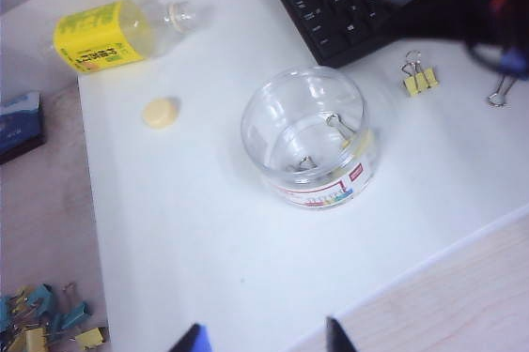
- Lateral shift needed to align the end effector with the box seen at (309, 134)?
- Right: 0.7 cm.
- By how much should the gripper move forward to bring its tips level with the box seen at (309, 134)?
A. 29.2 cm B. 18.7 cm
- A
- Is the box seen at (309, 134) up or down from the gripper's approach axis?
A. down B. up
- A
